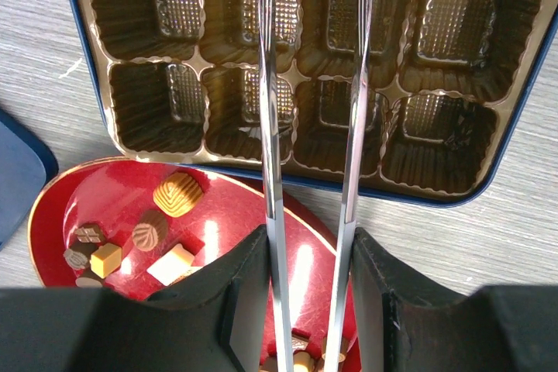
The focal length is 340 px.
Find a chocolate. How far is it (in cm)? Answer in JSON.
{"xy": [149, 232], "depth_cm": 25.7}
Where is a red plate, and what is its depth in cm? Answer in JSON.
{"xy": [99, 194], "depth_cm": 26.6}
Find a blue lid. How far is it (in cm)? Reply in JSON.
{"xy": [24, 164], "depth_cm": 26.5}
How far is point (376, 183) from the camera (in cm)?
15.9
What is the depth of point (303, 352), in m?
0.32
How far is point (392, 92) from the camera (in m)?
0.14
